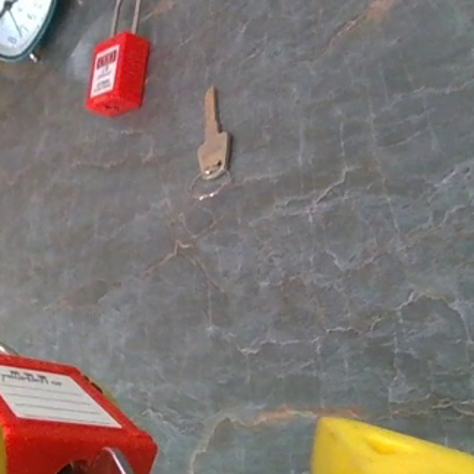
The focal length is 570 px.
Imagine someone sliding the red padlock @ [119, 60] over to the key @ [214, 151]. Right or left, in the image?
right
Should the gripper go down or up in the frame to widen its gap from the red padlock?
down
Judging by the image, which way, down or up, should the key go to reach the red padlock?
up
